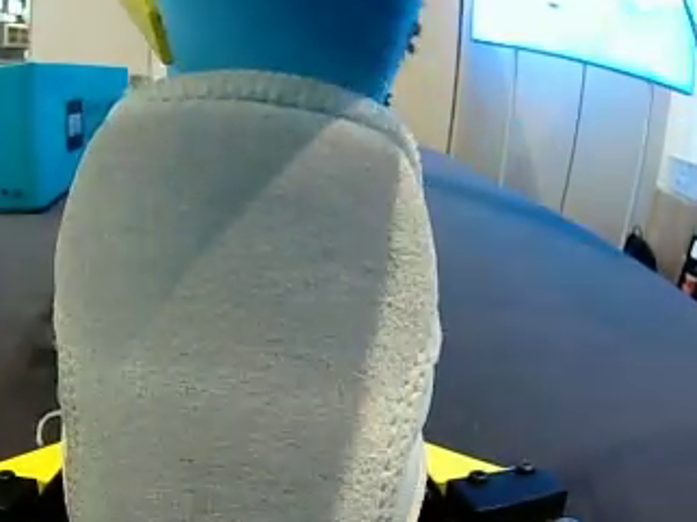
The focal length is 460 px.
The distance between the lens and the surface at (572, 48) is 64.8 in.
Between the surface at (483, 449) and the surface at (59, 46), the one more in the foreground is the surface at (483, 449).
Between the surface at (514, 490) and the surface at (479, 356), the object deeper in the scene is the surface at (479, 356).
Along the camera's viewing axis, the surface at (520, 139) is 91.2 in out.
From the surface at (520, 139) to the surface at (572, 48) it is 28.0 in.
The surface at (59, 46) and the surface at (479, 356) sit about 109.7 in from each other.
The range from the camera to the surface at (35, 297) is 8.5 in.
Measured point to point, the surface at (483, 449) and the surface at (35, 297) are 9.7 in apart.
